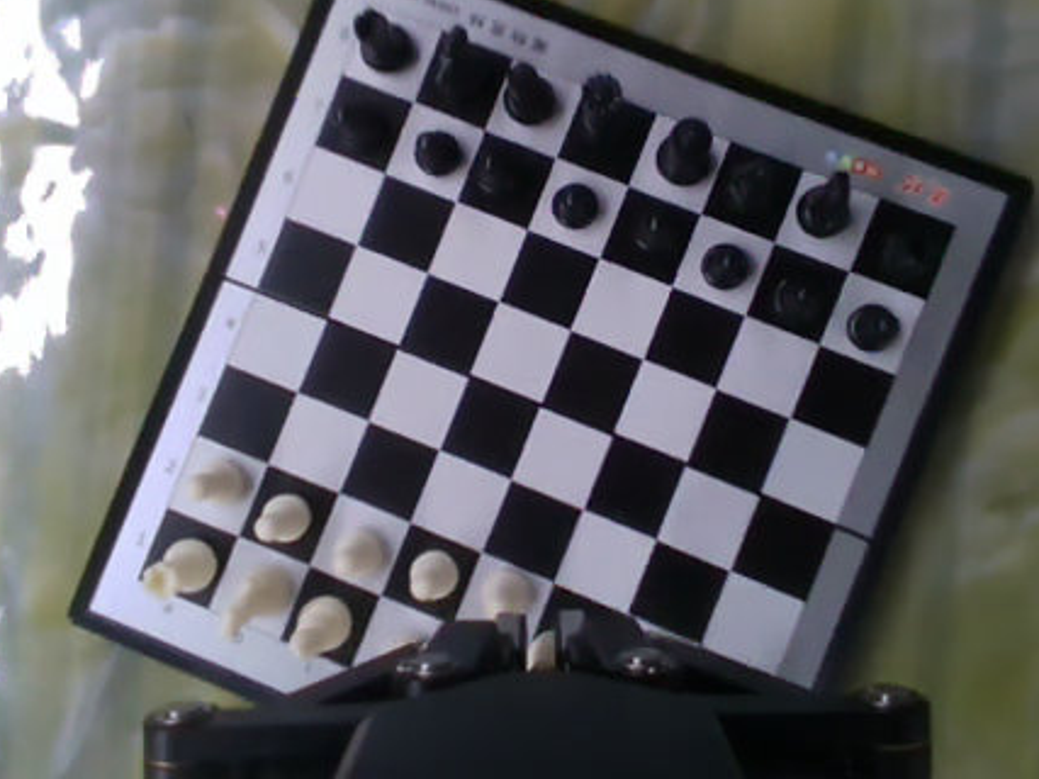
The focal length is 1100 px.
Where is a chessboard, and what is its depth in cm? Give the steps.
Position in the image: (597, 288)
Edges: (210, 268), (886, 537)
Size in pixels = √((886 - 210)² + (537 - 268)²) = 728 px
Physical size ≈ 20.7 cm
Depth = focal length · physical size / size in pixels = 1100 · 20.7 / 728 = 31.3 cm
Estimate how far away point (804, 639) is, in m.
0.306
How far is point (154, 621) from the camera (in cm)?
31.6
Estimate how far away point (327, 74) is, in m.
0.318
